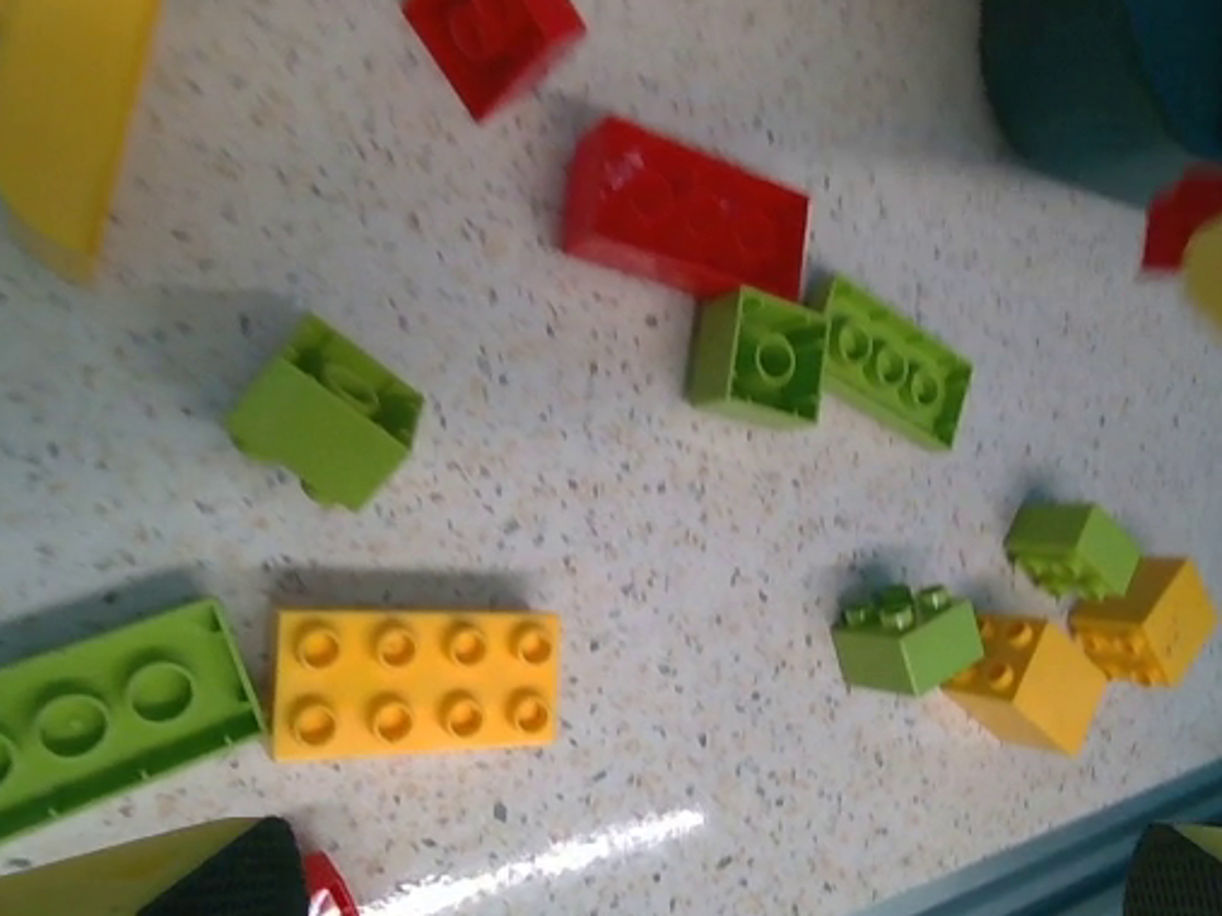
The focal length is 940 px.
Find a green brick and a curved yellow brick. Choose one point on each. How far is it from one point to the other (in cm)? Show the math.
Green brick: pixel (56, 731), depth ≈ 18.2 cm
Curved yellow brick: pixel (71, 22), depth ≈ 16.4 cm
Offset across the image ≈ 13.0 cm
Depth offset = 18.2 - 16.4 = 1.8 cm
Distance = √(offset across the image² + depth offset²) = √(13.0² + 1.8²) = 13.1 cm
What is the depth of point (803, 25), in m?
0.291
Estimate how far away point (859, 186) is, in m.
0.302
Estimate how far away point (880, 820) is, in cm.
30.8
